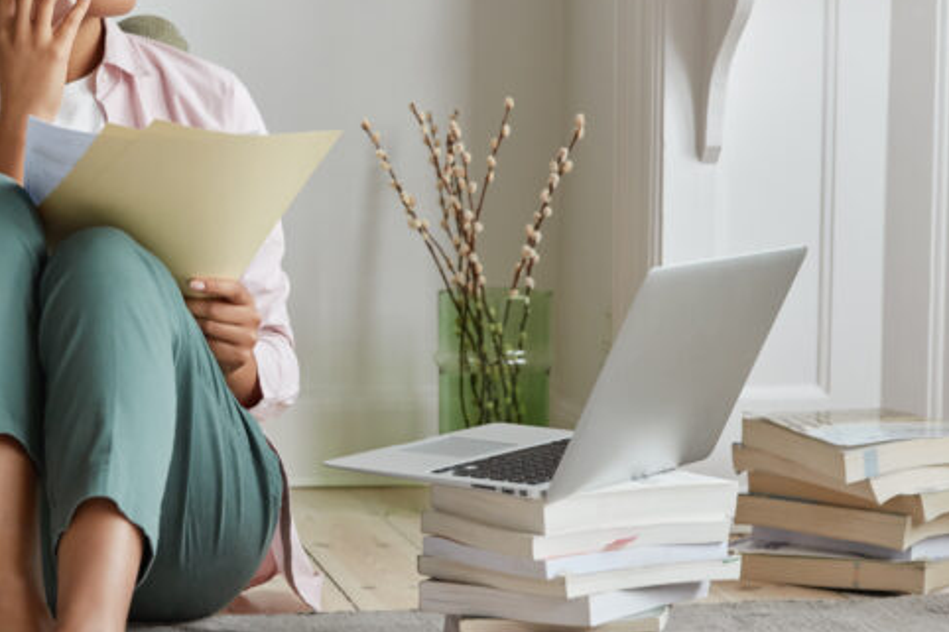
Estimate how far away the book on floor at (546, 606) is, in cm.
352.1
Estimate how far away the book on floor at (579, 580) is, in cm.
351.0
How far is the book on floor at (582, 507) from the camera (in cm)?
350.1
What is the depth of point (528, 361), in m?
4.706
